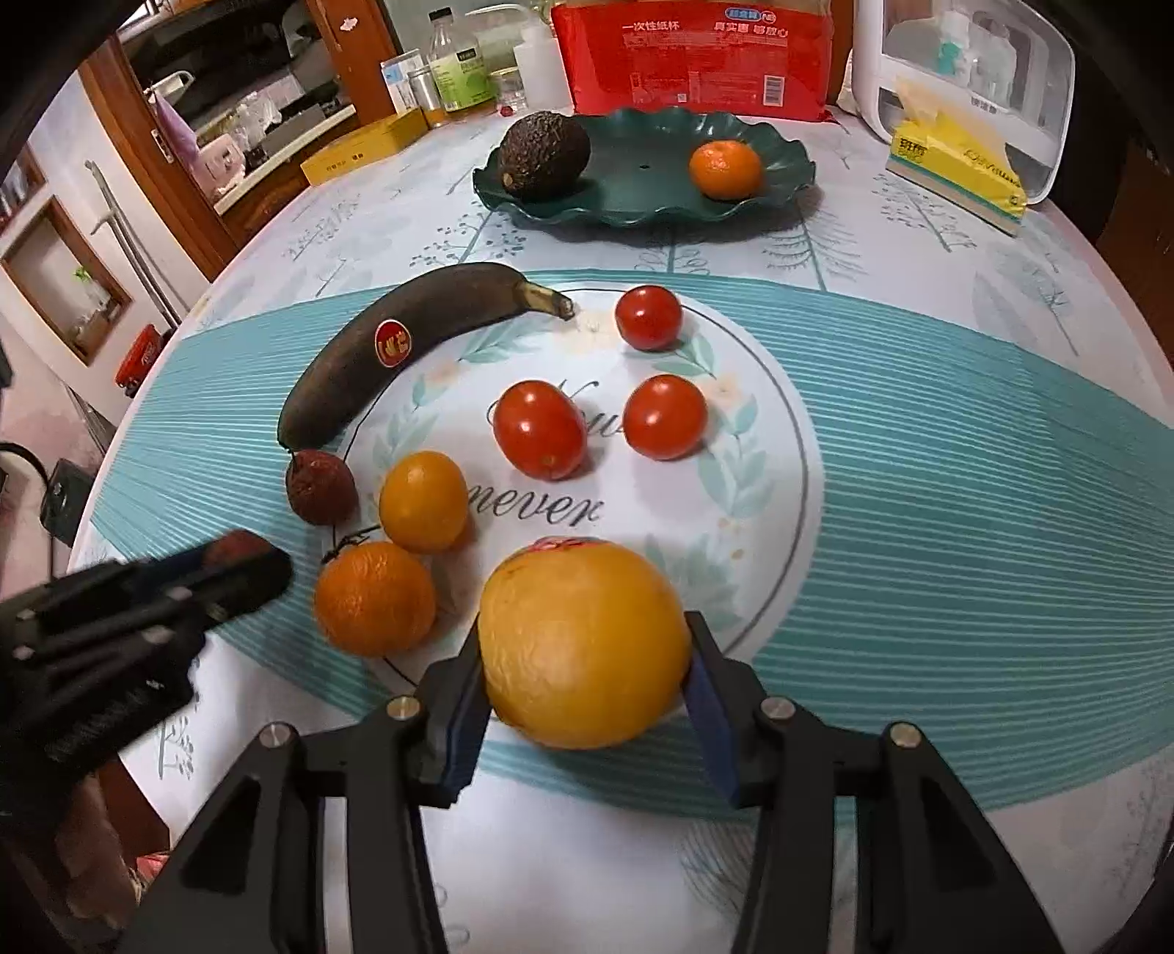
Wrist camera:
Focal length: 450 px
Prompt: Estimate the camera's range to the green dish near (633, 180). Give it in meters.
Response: Depth: 0.247 meters.

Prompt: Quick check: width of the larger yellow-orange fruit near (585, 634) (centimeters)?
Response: It's about 4.6 centimeters across.

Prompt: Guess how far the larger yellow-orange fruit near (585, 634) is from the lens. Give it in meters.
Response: About 0.088 meters from the camera.

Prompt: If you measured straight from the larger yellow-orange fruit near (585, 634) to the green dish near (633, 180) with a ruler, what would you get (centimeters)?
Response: Just about 29.6 centimeters.

